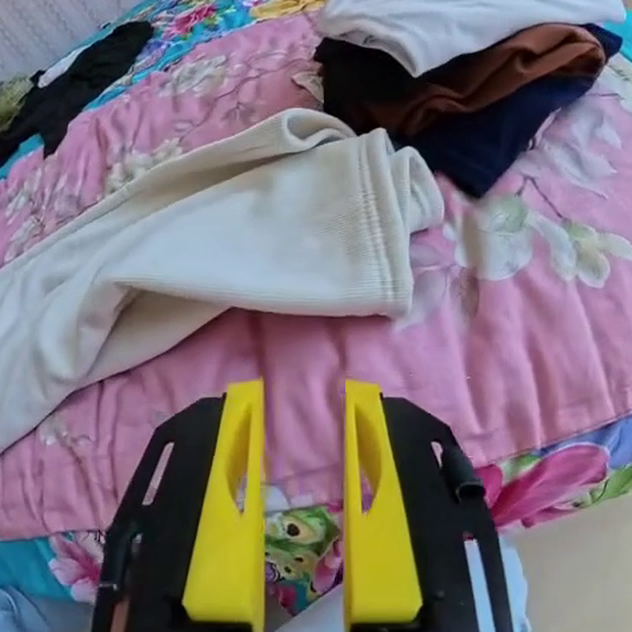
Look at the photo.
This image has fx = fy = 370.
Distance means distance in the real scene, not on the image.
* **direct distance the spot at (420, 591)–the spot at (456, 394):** 24.2 cm
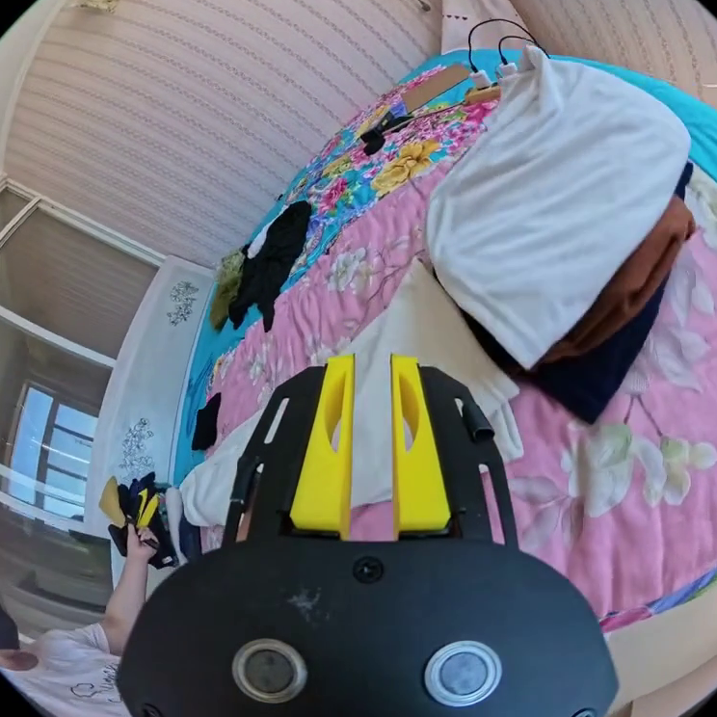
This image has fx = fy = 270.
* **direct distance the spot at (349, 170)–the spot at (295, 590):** 124.4 cm
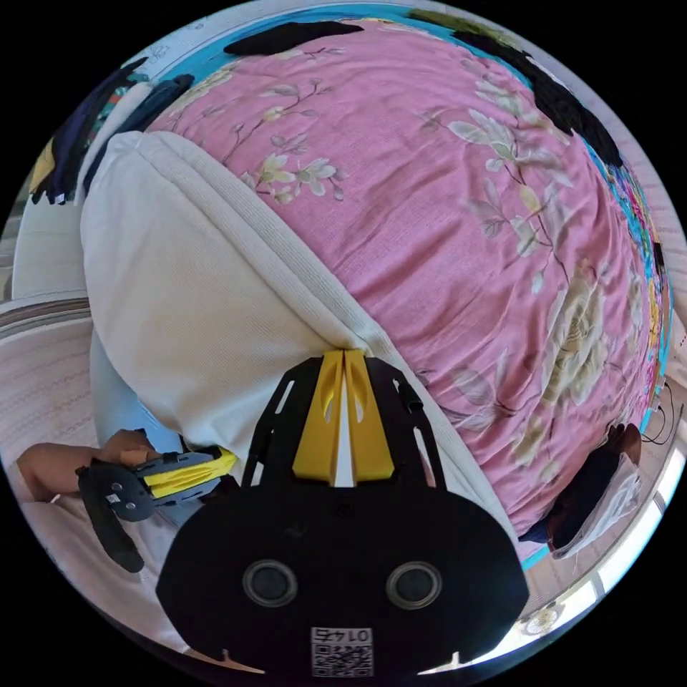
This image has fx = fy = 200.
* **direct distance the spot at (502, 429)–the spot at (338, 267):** 25.1 cm
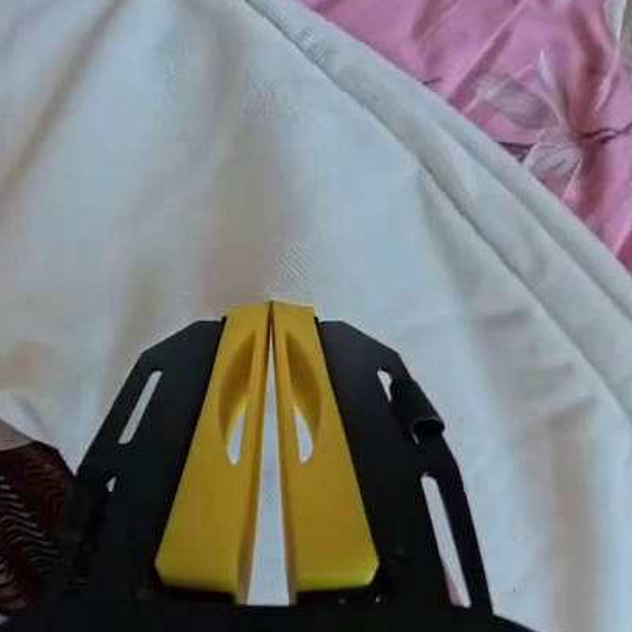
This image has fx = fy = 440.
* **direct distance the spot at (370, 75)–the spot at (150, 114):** 12.5 cm
